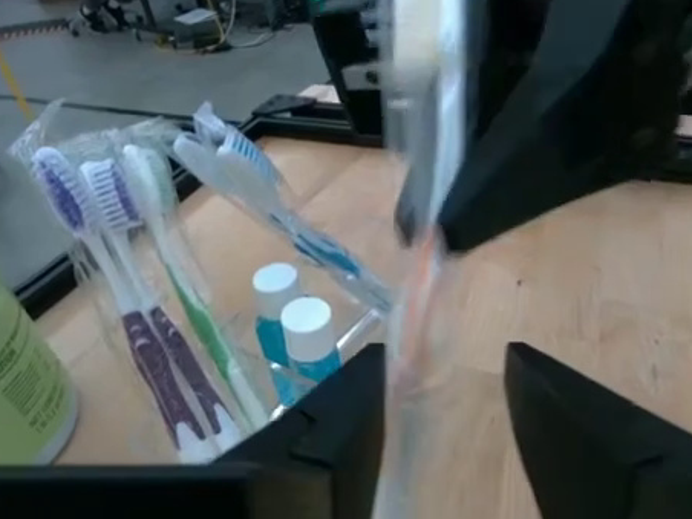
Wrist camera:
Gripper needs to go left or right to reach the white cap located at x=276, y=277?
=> Left
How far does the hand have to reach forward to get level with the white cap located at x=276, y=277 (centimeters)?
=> Around 12.6 cm
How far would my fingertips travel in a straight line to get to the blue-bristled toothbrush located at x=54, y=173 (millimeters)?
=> Around 137 mm
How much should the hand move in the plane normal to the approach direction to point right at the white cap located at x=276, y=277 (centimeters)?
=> Left 6.9 cm, then down 2.8 cm
